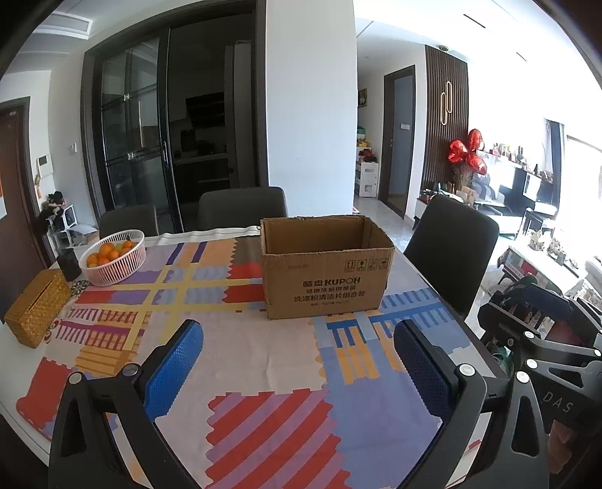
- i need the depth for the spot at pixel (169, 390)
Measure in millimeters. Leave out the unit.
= 72
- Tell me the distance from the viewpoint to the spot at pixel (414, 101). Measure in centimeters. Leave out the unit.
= 210
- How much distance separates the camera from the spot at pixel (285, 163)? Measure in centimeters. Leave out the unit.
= 145
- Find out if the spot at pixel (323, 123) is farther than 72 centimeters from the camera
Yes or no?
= yes
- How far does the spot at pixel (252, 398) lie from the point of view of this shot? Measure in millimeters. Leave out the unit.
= 297
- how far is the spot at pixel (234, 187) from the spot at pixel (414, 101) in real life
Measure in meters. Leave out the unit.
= 2.37
